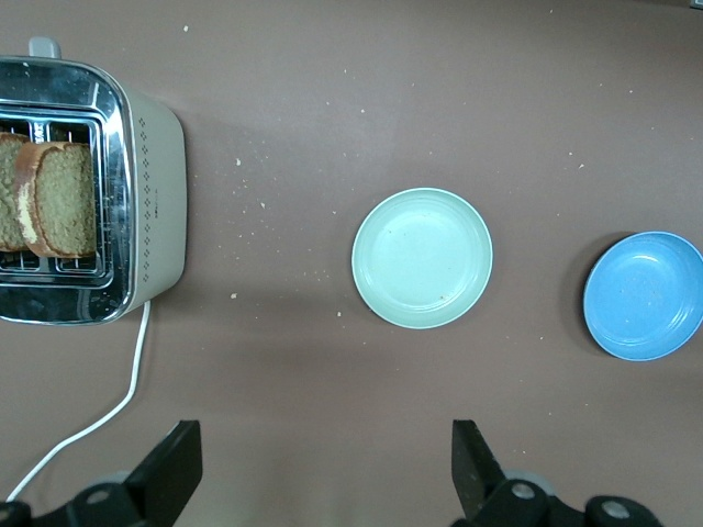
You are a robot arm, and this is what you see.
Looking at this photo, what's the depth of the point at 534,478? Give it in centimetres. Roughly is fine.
The range from the camera to the point at 534,478 is 69 centimetres.
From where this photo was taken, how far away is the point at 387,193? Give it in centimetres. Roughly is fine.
The point at 387,193 sits 60 centimetres from the camera.
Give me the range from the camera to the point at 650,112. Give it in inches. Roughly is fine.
The point at 650,112 appears at a camera distance of 24 inches.
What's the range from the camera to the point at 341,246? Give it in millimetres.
From where the picture was taken, the point at 341,246 is about 602 millimetres away.
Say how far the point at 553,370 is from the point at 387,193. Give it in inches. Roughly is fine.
The distance of the point at 553,370 from the point at 387,193 is about 15 inches.
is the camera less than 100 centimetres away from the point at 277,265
Yes.
